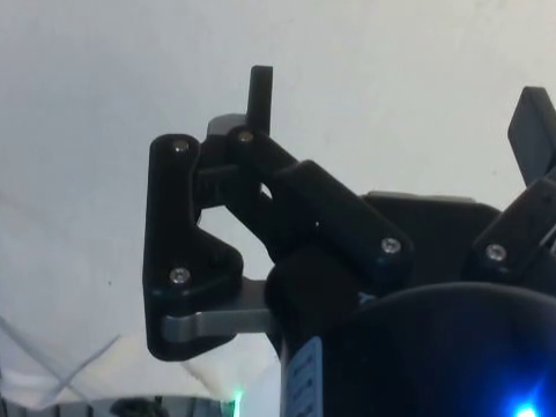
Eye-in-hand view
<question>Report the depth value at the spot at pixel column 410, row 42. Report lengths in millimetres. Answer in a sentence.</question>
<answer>In this image, the depth of the spot at pixel column 410, row 42 is roughly 533 millimetres.</answer>
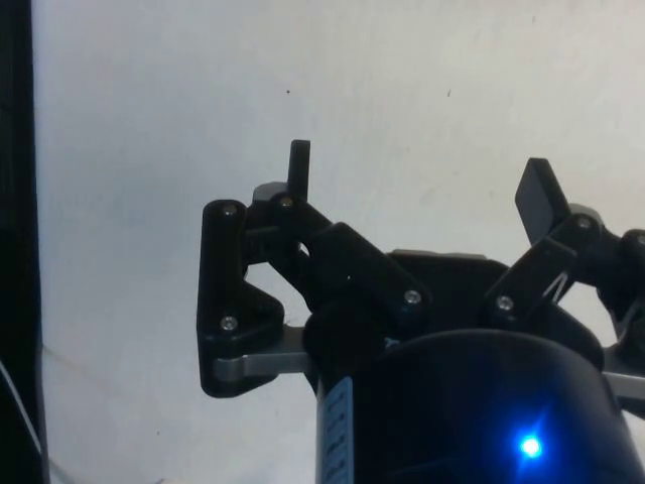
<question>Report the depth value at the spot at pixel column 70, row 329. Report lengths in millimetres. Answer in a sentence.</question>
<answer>In this image, the depth of the spot at pixel column 70, row 329 is roughly 575 millimetres.</answer>
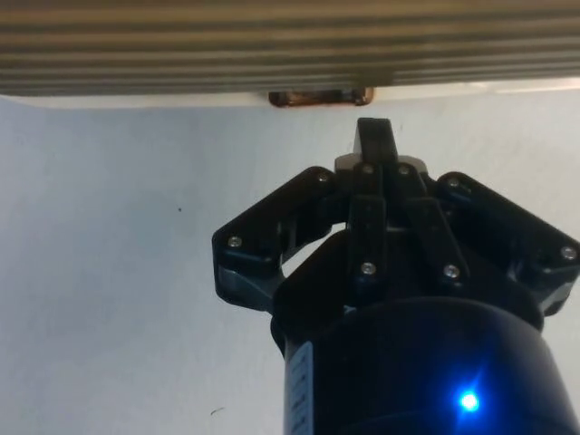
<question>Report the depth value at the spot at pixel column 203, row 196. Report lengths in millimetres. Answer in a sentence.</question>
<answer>In this image, the depth of the spot at pixel column 203, row 196 is roughly 414 millimetres.</answer>
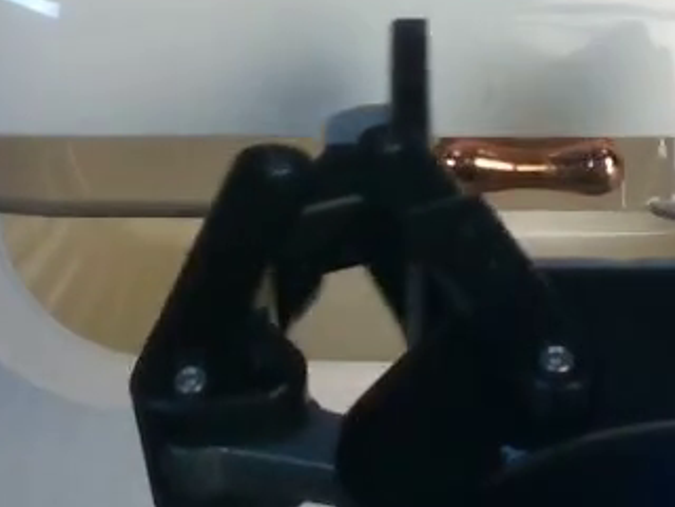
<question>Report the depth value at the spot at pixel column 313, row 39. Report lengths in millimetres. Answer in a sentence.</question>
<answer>In this image, the depth of the spot at pixel column 313, row 39 is roughly 283 millimetres.</answer>
